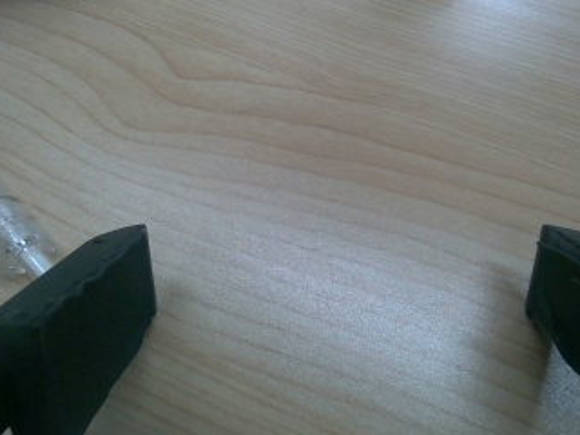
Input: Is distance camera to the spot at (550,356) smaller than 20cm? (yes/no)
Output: yes
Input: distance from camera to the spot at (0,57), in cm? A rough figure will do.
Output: about 14cm
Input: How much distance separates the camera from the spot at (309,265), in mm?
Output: about 104mm
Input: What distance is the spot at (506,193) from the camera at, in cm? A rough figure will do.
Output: about 11cm
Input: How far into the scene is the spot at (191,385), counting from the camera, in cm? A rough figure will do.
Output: about 9cm
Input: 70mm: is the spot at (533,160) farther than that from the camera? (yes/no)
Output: yes
